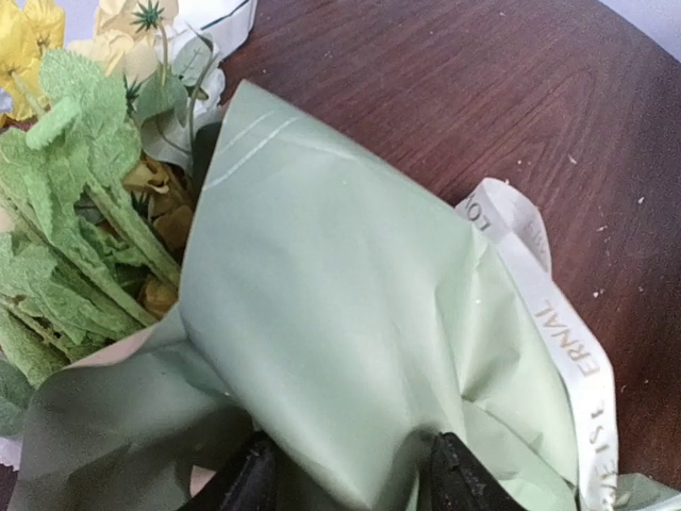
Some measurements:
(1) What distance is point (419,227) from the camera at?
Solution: Roughly 4.1 inches
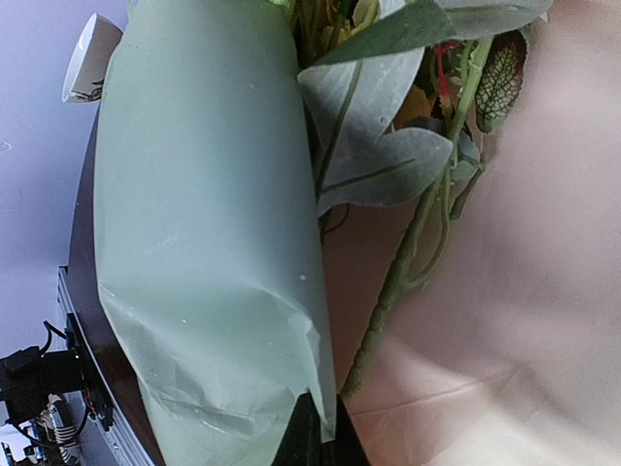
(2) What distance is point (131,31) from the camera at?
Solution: Roughly 3.0 inches
